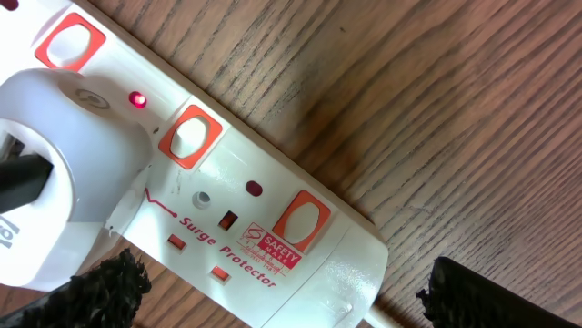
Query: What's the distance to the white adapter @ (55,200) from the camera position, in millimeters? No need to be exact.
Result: Estimated at 83 millimeters.
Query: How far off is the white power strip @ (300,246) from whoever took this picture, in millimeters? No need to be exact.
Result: About 119 millimeters from the camera.
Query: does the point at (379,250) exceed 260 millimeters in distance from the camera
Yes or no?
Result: no
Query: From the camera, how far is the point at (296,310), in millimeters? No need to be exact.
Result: 124 millimeters from the camera.
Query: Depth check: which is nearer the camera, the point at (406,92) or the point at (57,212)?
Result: The point at (57,212), by the look of it.
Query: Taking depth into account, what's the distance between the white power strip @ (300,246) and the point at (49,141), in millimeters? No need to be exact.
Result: About 89 millimeters, straight-line.
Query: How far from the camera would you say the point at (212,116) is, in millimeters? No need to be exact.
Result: 115 millimeters, roughly.
